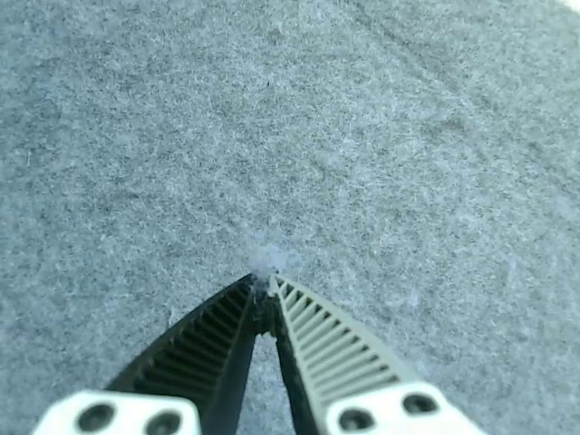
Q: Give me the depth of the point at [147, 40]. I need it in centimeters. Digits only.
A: 18.9
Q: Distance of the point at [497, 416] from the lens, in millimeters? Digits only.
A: 160
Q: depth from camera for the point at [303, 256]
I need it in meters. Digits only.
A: 0.170
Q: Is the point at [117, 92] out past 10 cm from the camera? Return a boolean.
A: True
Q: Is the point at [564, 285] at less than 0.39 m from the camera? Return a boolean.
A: True
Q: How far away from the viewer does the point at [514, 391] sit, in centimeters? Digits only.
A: 16.1
